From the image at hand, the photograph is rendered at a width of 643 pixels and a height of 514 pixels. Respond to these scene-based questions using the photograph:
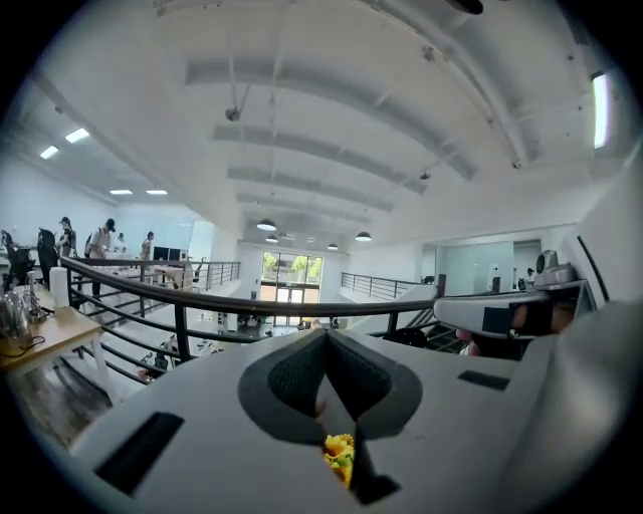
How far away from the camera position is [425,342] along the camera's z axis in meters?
0.77

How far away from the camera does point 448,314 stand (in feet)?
0.36
